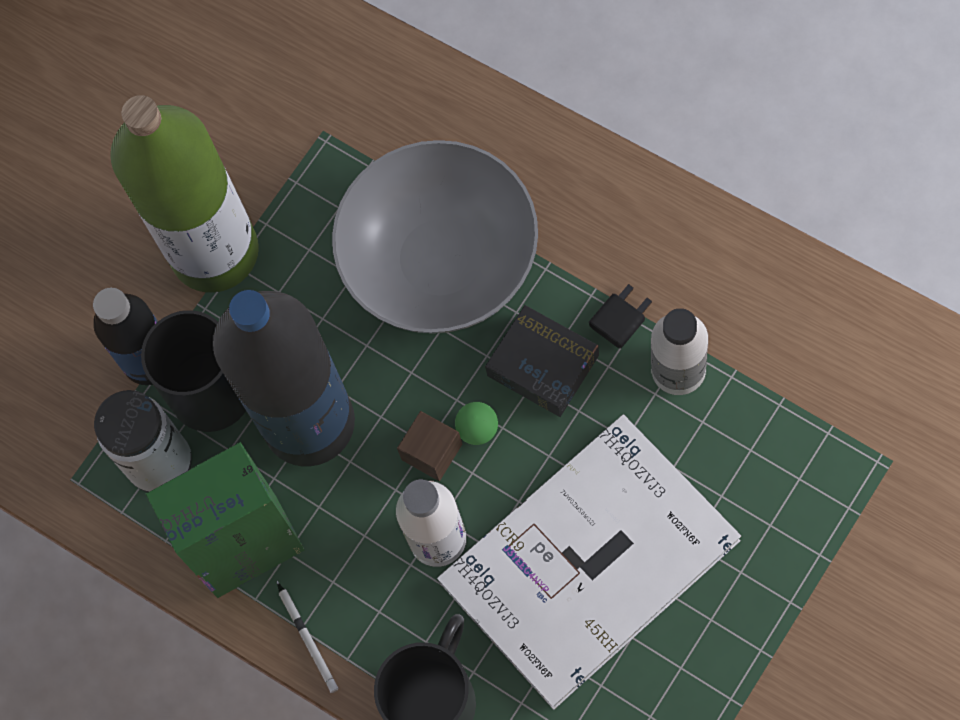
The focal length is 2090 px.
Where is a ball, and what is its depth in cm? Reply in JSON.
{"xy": [476, 423], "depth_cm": 191.3}
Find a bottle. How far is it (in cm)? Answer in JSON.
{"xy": [183, 195], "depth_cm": 180.6}
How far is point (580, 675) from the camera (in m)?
1.851
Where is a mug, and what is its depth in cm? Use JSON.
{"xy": [190, 368], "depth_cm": 199.0}
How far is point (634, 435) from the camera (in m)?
1.918
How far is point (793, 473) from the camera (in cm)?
191.4
